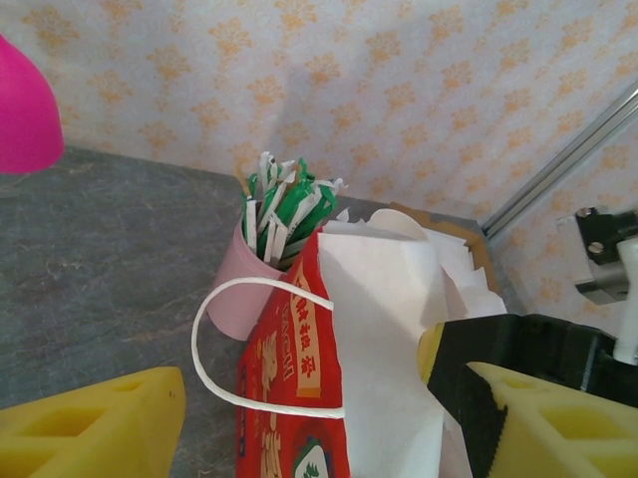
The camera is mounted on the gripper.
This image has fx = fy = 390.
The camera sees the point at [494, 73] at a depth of 0.64m.
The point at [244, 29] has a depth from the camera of 0.53m.
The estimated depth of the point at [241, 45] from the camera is 0.54m.
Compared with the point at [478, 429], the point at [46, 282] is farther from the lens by 0.37m.
